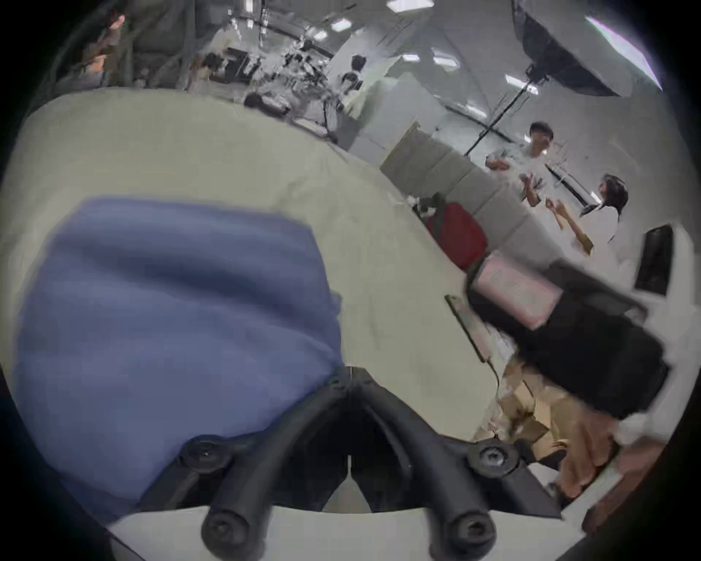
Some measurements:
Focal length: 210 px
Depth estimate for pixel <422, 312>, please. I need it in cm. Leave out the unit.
31.3
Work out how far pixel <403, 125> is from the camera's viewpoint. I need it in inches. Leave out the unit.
99.5
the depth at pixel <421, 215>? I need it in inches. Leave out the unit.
31.0
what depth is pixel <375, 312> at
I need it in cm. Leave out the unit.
24.0
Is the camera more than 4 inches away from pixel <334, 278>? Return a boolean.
True
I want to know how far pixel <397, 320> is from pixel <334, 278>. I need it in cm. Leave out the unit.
9.6
